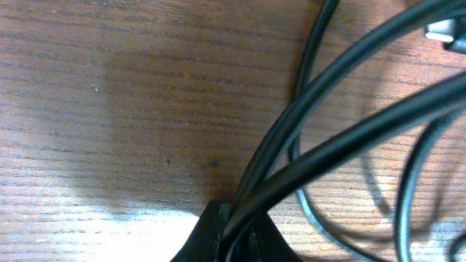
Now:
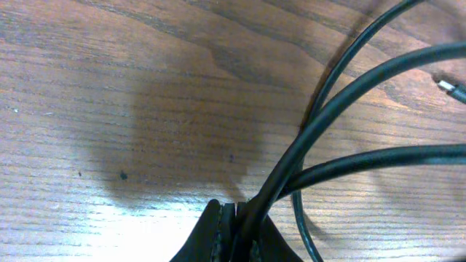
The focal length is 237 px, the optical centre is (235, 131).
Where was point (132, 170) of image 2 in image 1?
[225, 156]
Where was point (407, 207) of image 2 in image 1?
out of view
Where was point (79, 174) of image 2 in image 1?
[167, 161]
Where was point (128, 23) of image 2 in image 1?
out of view
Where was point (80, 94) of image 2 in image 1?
[168, 67]
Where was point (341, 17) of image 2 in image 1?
out of view
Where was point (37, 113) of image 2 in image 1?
[120, 92]
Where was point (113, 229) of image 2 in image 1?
hidden
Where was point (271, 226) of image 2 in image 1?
on the gripper
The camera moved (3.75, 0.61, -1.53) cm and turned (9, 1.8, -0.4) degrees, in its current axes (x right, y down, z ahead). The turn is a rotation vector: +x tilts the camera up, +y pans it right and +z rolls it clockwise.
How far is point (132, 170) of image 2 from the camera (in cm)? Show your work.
Match in image 1: (225, 156)
Lens distortion: small
Without the rotation = (225, 156) rotated by (-9, -1.8, 0.4) degrees = (217, 195)
Parallax in x = 217 - 132 = 85 px
Pixels from centre = 217 - 235 = -18 px
Depth = (focal length × move right - pixels from centre × move ahead) / parallax = (237 × 3.75 - (-18) × (-1.53)) / 85 = (888.75 - 27.54) / 85 = 861.21 / 85 = 10.1 cm
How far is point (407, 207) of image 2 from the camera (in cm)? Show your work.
Match in image 1: out of view, so can't triangulate
Depth ≈ 13.6 cm
